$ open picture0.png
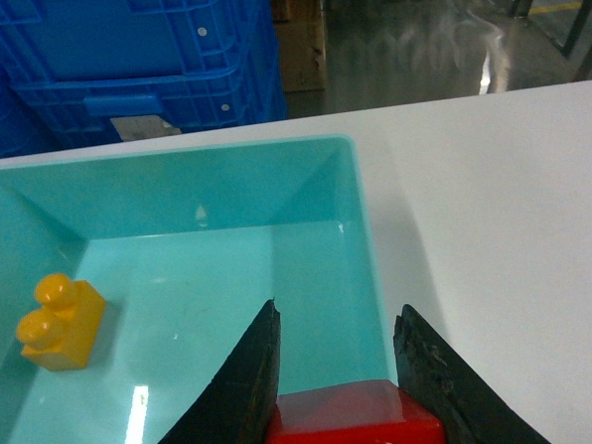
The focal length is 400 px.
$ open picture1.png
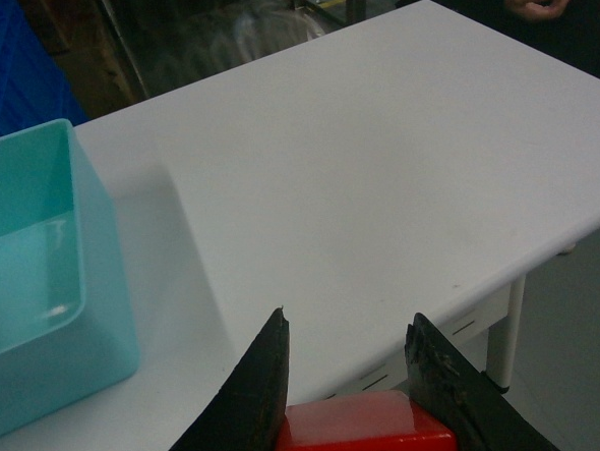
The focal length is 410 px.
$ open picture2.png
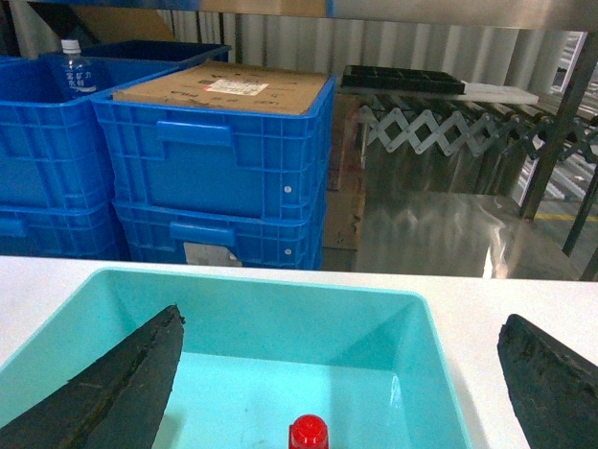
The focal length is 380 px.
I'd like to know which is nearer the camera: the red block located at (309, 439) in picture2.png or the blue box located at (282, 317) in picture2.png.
the red block

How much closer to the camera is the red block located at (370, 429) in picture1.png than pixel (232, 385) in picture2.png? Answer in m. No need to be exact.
0.30 m

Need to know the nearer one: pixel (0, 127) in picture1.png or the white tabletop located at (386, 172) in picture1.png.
the white tabletop located at (386, 172) in picture1.png

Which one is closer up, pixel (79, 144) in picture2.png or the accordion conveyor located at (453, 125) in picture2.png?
pixel (79, 144) in picture2.png

